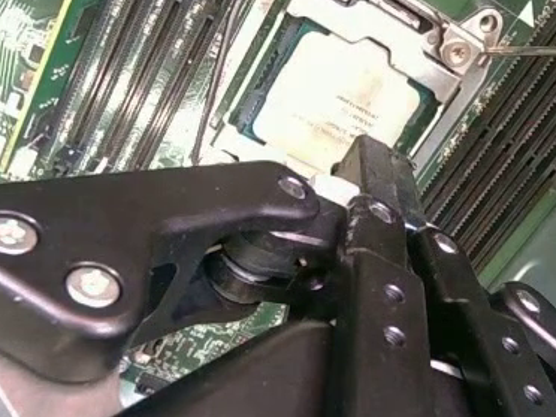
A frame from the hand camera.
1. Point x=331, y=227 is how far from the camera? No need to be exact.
12 cm
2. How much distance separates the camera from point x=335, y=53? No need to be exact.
18 cm
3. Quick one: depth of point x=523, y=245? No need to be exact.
22 cm
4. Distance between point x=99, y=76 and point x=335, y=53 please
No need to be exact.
7 cm
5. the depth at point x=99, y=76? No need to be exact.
19 cm
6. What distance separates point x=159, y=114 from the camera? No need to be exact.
20 cm
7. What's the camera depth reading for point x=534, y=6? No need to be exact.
18 cm
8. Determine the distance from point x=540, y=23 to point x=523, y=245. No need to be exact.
8 cm
